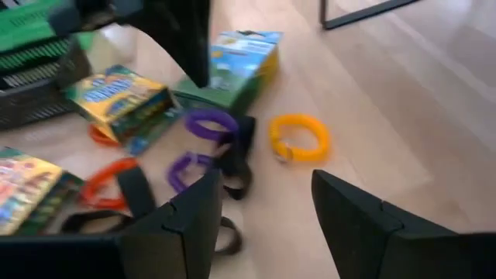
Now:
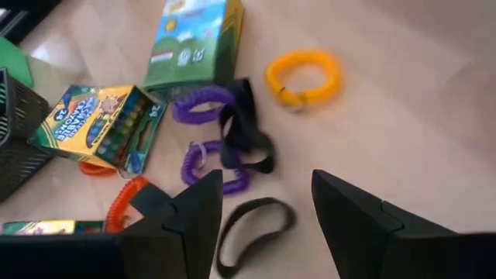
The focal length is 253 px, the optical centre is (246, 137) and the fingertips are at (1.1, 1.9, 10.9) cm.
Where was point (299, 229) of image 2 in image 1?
[243, 256]
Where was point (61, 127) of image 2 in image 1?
[93, 91]
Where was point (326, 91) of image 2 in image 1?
[311, 155]
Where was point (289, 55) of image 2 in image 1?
[296, 116]
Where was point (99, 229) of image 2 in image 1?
[78, 186]
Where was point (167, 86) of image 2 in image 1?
[192, 97]
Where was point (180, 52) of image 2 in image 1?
[214, 76]
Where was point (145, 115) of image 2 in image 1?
[163, 112]
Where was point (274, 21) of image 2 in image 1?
[297, 86]
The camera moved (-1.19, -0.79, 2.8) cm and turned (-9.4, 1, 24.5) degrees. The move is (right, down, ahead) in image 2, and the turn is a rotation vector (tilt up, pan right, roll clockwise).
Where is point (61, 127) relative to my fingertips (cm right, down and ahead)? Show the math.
Same point in image 1: (93, 91)
Lens distortion: small
Corrected for the turn = (93, 91) rotated by (9.4, -1, -24.5) degrees = (69, 119)
Shift in x = 69 - 61 = 8 px, too small to triangulate
Estimated depth ≈ 23.2 cm
Right of the camera ≈ -17.2 cm
Down from the camera ≈ -0.9 cm
From the fingertips = (right, down, depth) - fingertips = (-17.2, -0.9, 23.2) - (1.1, 1.9, 10.9) = (-18.3, -2.8, 12.3) cm
Would the fingertips close on that exact spot? no
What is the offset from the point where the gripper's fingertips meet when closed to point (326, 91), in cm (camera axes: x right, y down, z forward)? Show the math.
Same point in image 1: (311, 155)
Lens distortion: small
Corrected for the turn = (311, 155) rotated by (9.4, -1, -24.5) degrees = (300, 87)
Shift in x = 300 - 326 = -26 px
Pixels from centre = 300 - 246 = 54 px
Depth = (focal length × move right - pixels from centre × move ahead) / shift = (253 × (-1.19) - 54 × 2.8) / (-26) = (-301.07 - 151.2) / (-26) = -452.27 / (-26) = 17.4 cm
Right of the camera = (x - centre x) × depth / focal length = (326 - 246) × 17.4 / 253 = 5.5 cm
Down from the camera = (y - centre y) × depth / focal length = (91 - 137) × 17.4 / 253 = -3.2 cm
From the fingertips = (right, down, depth) - fingertips = (5.5, -3.2, 17.4) - (1.1, 1.9, 10.9) = (4.4, -5.1, 6.5) cm
Would the fingertips close on that exact spot? no
